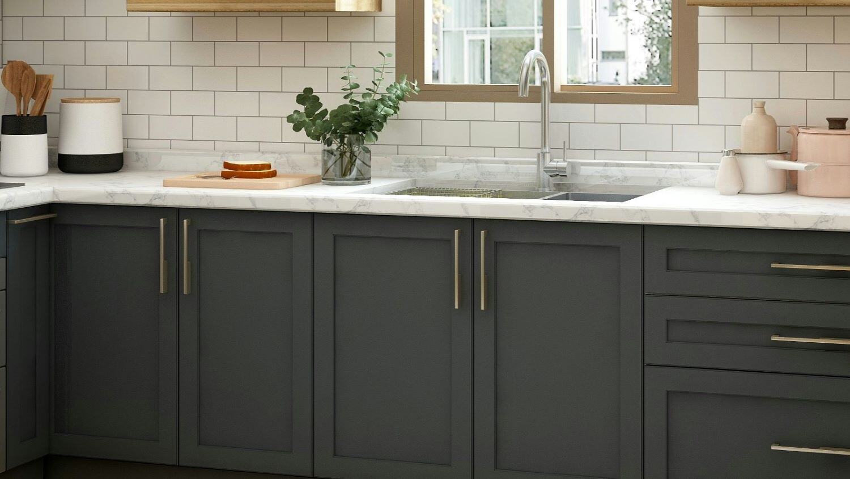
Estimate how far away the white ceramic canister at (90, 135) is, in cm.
383.8
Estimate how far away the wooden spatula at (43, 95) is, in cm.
380.3
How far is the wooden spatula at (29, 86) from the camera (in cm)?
376.0
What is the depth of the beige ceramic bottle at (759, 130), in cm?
325.8
